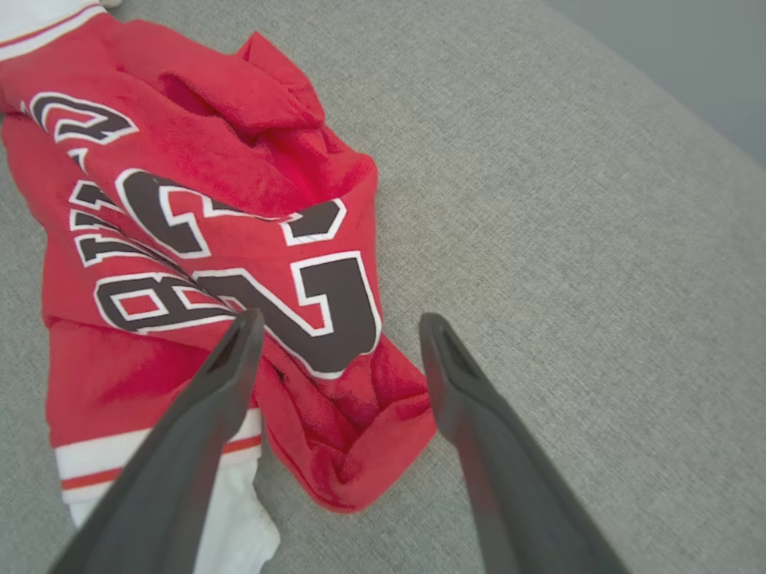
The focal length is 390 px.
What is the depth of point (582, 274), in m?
0.189
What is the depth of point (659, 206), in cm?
20.2
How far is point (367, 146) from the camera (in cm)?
20.7
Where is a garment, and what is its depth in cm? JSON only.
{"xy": [154, 186], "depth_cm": 13.8}
